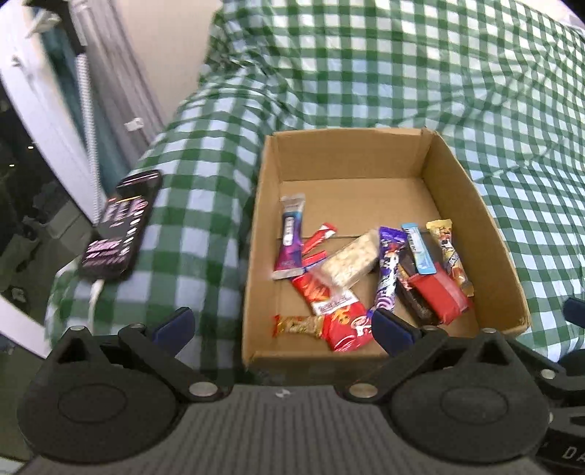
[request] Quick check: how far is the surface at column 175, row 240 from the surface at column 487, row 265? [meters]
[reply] approximately 0.357 m
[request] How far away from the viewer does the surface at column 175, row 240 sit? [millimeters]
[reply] approximately 268 mm
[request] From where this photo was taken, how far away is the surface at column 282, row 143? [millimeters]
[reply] approximately 415 mm
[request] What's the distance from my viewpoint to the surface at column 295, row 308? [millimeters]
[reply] approximately 328 mm
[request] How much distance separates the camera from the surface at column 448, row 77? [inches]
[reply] approximately 18.4 in
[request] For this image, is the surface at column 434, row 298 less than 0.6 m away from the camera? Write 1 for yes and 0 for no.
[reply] 1
